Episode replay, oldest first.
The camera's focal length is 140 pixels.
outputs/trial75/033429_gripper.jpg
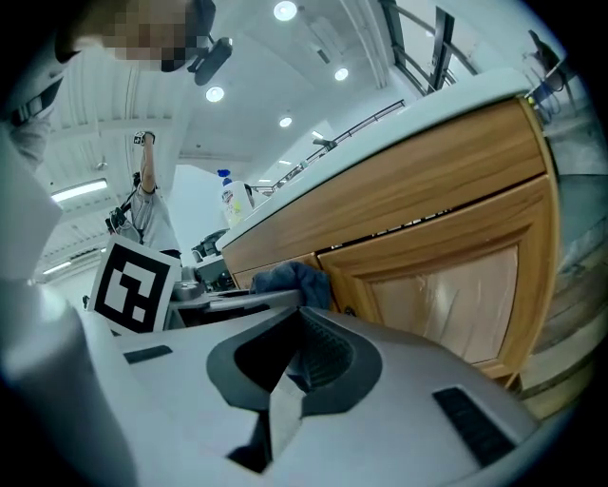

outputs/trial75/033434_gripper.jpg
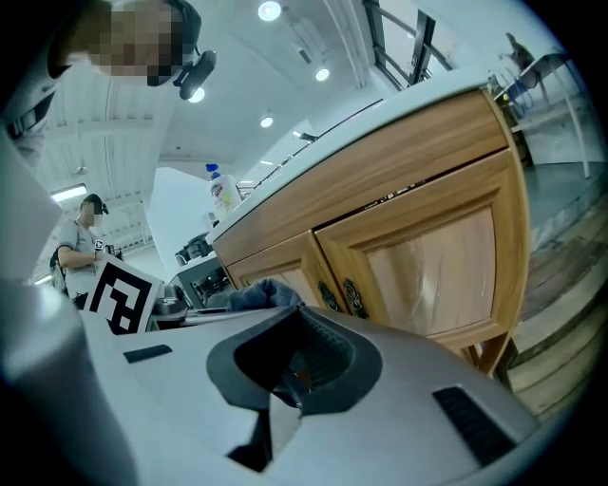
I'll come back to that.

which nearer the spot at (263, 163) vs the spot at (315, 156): the spot at (315, 156)
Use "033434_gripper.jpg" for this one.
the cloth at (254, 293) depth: 0.16 m
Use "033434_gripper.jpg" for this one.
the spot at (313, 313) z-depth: 0.10 m
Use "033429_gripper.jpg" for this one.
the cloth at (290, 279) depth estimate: 0.16 m
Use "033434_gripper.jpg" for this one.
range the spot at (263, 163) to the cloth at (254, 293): 6.89 m
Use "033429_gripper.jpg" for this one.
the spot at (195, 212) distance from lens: 3.12 m
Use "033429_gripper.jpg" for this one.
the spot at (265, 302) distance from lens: 0.12 m
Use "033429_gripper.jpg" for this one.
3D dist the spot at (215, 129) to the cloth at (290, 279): 6.04 m
